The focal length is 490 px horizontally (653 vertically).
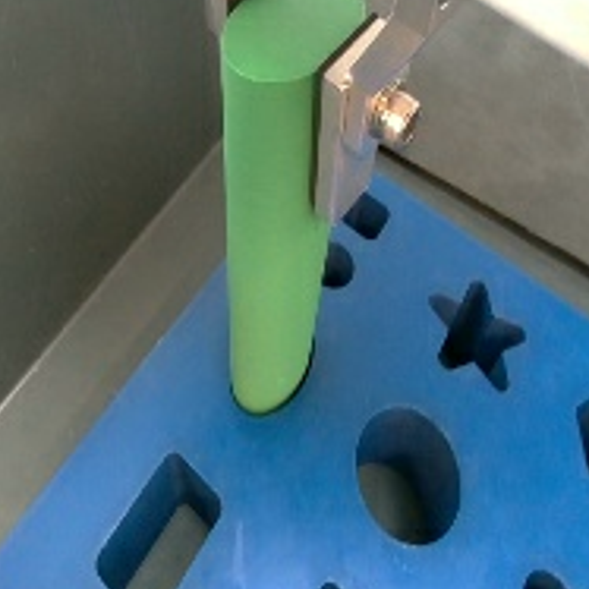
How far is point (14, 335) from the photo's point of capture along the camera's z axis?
24.4 cm

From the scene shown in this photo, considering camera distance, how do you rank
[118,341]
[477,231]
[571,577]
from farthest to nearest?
1. [477,231]
2. [118,341]
3. [571,577]

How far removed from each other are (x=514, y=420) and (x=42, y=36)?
250mm

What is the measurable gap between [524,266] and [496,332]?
0.10 m

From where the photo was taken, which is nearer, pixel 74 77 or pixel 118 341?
pixel 74 77

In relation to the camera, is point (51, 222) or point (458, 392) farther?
point (51, 222)

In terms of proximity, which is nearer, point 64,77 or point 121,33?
point 64,77

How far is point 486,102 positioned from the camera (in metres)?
0.33

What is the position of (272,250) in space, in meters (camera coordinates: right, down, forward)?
(-0.006, -0.009, 0.138)

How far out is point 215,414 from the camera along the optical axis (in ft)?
0.67

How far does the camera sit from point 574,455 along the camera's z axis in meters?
0.21

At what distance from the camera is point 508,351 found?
0.763 feet

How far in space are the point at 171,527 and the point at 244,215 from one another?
14.3cm

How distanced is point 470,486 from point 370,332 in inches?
2.47

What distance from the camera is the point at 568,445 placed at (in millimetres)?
215

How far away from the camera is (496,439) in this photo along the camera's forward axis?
0.698ft

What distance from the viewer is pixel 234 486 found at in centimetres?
19.2

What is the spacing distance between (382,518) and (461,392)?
60mm

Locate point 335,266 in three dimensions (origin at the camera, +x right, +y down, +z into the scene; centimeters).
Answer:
(2.1, -1.1, 25.7)

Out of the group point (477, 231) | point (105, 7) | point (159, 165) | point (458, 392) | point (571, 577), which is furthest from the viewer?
point (477, 231)

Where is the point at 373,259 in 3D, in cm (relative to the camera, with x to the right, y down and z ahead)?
(3.9, -1.3, 24.8)

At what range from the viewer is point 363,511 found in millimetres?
194
